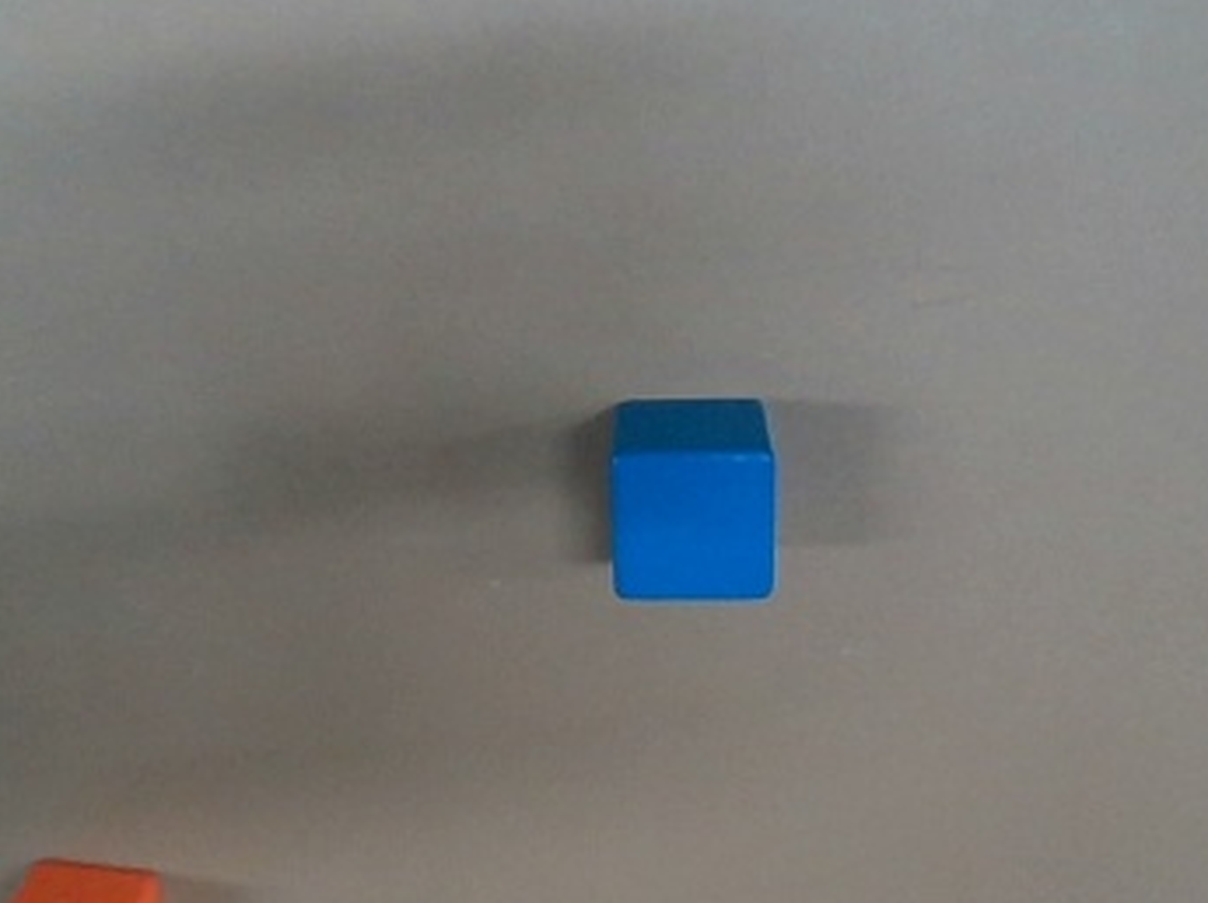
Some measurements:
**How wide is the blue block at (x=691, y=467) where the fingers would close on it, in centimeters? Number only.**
4.9

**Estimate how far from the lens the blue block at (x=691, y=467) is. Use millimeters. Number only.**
409

